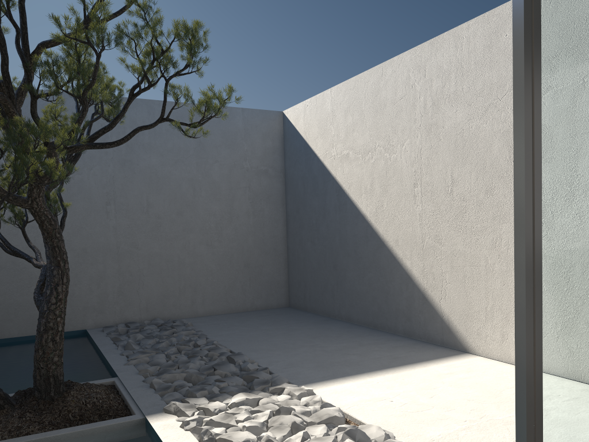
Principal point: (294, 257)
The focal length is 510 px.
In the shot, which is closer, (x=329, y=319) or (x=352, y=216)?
(x=352, y=216)

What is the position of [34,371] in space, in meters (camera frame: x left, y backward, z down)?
(1.59, -3.12, 0.70)

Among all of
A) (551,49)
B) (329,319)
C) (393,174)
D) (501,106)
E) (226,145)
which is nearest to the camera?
(551,49)

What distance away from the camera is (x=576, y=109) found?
2.95ft

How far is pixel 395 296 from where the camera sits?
16.9 feet

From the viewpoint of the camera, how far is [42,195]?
3.13 m

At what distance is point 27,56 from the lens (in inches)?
110

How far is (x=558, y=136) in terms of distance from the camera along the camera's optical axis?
2.88 feet

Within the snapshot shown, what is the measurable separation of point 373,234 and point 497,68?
207 centimetres

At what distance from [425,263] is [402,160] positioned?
3.40 feet

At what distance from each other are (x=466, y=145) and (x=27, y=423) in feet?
12.4

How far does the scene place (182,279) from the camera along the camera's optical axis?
21.4 ft

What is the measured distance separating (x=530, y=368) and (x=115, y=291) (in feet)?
19.3

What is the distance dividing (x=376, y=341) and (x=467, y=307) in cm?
96

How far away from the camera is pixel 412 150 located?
4831 mm

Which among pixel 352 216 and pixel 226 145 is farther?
pixel 226 145

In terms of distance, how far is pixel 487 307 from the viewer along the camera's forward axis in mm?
4143

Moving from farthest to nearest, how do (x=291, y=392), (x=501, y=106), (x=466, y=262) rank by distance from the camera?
(x=466, y=262) → (x=501, y=106) → (x=291, y=392)

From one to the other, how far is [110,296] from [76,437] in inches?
134

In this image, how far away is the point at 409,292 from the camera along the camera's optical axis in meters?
4.97

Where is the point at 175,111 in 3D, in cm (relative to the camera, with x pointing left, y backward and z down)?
(151, -642, -184)

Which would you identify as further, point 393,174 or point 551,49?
point 393,174

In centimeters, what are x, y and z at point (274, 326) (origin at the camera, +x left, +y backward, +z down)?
(23, -581, 78)
